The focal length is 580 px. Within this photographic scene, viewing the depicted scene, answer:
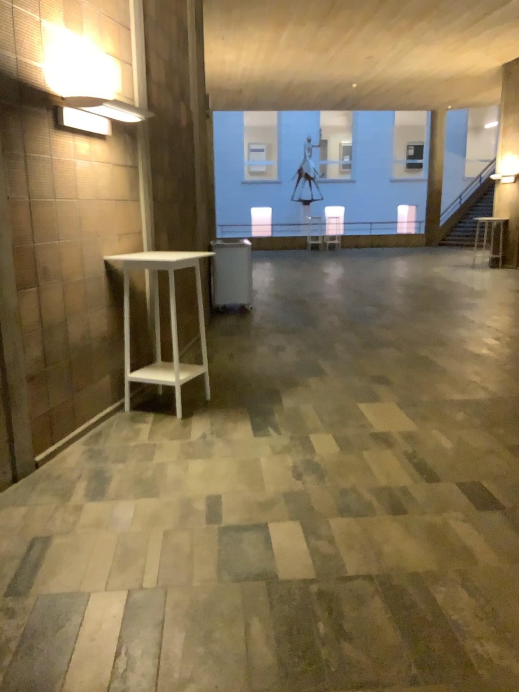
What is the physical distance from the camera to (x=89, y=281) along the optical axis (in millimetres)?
3969

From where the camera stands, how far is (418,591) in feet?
7.60

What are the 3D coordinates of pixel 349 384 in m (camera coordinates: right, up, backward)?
(0.77, -0.39, -4.93)

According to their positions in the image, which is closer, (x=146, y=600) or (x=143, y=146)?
(x=146, y=600)

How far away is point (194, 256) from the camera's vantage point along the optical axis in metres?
4.35

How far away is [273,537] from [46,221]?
2.20 metres

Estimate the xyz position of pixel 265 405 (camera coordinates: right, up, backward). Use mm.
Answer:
(50, -516, -4477)

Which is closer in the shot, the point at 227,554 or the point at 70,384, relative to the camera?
the point at 227,554

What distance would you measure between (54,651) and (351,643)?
3.42 feet

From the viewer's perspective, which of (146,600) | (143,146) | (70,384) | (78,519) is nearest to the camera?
(146,600)

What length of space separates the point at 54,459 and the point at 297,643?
2043 millimetres

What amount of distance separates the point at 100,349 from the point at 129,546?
6.00 feet

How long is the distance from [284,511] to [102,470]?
114 centimetres

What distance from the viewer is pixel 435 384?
4.88 meters

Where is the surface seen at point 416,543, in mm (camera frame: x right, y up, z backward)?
(718, -932, -2650)

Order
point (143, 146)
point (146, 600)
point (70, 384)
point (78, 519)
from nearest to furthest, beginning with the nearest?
point (146, 600)
point (78, 519)
point (70, 384)
point (143, 146)

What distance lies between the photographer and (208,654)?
2.02 m

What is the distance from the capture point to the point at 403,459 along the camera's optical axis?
3.51 m

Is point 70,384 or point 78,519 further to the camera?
point 70,384

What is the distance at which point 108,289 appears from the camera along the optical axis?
425 centimetres

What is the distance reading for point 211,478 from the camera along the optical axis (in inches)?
130

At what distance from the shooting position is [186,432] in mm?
3980

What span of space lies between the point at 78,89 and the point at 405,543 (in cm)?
328
